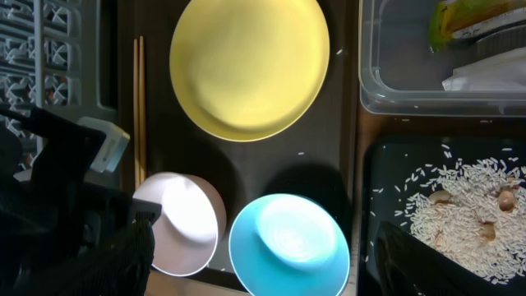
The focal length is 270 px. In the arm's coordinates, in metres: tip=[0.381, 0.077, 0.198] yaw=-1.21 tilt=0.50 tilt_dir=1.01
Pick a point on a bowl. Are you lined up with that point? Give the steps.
Bowl: at (189, 226)
Spot straight below the gripper: (320, 172)
Error right in the picture ~ -0.164 m
Error up in the picture ~ -0.079 m
Picture right, in the arm's axes = (cos(yaw), sin(yaw)) = (cos(-1.21), sin(-1.21)) = (0.353, -0.936)
Picture up, in the arm's axes = (-sin(yaw), cos(yaw)) = (0.936, 0.353)
Move = error right * picture right + error up * picture up = -0.164 * (0.353, -0.936) + (-0.079) * (0.936, 0.353) = (-0.132, 0.126) m
New position = tip + move = (0.381, 0.077) + (-0.132, 0.126) = (0.249, 0.203) m
Distance to move = sqrt((-0.132)**2 + 0.126**2) = 0.182 m
Lined up (within 0.02 m)? 0.182 >= 0.02, so no
